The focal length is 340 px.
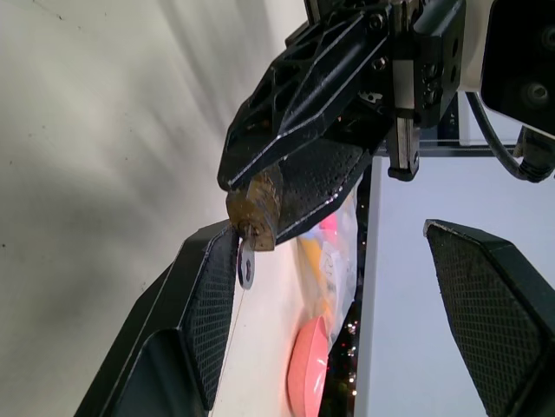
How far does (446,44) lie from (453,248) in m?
0.062

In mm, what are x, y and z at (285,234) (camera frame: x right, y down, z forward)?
(4, 8, 107)

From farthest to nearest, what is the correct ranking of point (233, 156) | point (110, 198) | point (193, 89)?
1. point (193, 89)
2. point (110, 198)
3. point (233, 156)

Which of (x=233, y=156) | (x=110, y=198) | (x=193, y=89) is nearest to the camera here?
(x=233, y=156)

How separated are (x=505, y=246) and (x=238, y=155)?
0.206 feet

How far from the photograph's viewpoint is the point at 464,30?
0.374 ft

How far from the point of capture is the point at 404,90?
116mm

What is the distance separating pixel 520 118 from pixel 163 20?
0.483 ft

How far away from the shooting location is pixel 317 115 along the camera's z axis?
0.087m

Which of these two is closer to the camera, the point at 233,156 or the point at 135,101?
the point at 233,156

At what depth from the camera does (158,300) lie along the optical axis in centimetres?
6.5

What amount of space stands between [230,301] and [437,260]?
58 mm

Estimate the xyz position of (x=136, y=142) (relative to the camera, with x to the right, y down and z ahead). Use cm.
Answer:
(-5.3, -2.6, 13.3)

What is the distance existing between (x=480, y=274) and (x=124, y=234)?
0.367 feet

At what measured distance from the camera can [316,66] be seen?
87 millimetres

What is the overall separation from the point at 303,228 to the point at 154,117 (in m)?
0.081

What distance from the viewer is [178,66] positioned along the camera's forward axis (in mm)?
160

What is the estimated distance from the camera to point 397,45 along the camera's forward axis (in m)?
0.105

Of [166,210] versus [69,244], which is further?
[166,210]

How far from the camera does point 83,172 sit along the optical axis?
0.109 m

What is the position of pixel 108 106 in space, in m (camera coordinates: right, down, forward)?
(-0.058, -0.036, 0.120)

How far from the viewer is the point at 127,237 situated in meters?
0.126

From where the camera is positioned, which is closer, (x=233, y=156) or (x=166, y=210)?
(x=233, y=156)
